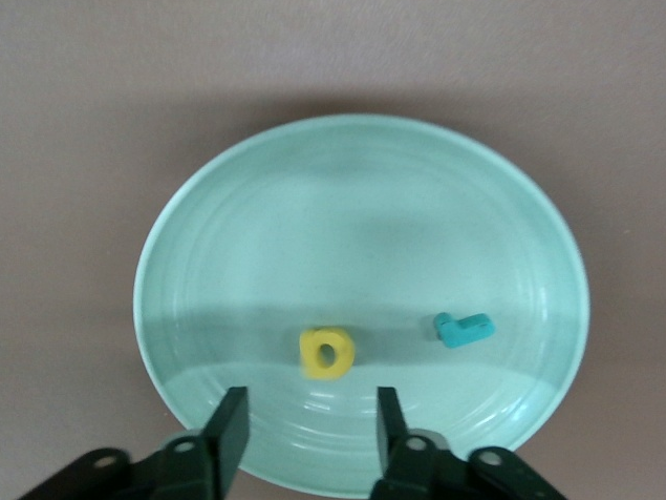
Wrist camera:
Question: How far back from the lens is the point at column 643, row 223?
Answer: 7.0 inches

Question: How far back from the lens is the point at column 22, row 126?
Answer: 7.0 inches

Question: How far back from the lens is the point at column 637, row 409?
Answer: 8.6 inches

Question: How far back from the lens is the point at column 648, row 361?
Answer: 8.2 inches

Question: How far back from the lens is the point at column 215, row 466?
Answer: 4.6 inches

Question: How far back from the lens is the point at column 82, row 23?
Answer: 6.3 inches

